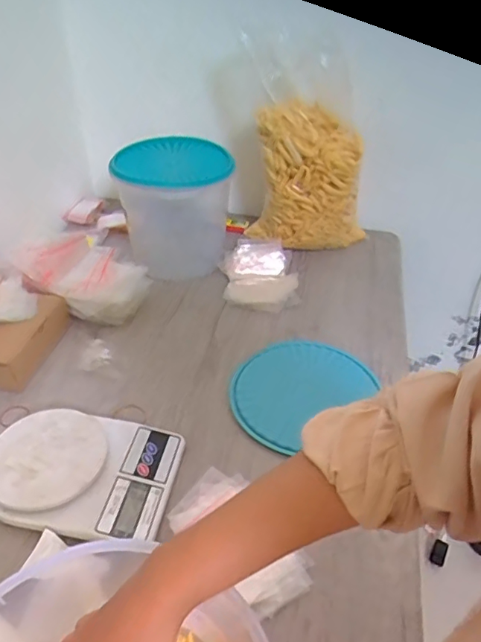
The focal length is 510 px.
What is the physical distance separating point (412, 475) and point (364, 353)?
59.0 cm

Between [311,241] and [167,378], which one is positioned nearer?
[167,378]

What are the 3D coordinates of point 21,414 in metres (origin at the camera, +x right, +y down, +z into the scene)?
(-0.296, 0.126, 0.686)

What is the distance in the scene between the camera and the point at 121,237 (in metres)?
1.05

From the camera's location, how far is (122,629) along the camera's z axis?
0.926 feet

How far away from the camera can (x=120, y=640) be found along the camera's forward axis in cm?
28.1

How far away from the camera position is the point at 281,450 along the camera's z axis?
634 mm

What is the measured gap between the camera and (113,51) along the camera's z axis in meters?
1.00

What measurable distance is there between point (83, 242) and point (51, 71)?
39.5cm

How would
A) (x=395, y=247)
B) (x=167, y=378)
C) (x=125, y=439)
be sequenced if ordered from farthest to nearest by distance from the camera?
1. (x=395, y=247)
2. (x=167, y=378)
3. (x=125, y=439)

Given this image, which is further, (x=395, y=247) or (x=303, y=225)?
(x=395, y=247)

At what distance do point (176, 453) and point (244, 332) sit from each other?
0.27 metres

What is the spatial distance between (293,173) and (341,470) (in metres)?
0.70

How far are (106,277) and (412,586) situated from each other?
614 millimetres

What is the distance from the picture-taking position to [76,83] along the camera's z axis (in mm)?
1056

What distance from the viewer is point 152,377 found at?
73.4cm

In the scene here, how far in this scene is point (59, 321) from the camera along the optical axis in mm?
785

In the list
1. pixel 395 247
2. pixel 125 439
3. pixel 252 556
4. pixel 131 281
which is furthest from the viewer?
pixel 395 247

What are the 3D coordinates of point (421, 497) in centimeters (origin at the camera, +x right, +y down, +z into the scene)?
(10.7, 10.4, 30.2)

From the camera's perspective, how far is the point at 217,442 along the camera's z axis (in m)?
0.64

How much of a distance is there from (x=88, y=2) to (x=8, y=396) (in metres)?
0.74

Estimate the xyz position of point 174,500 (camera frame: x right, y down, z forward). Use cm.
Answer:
(-7.5, 20.5, 58.0)

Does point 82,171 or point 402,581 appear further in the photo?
point 82,171
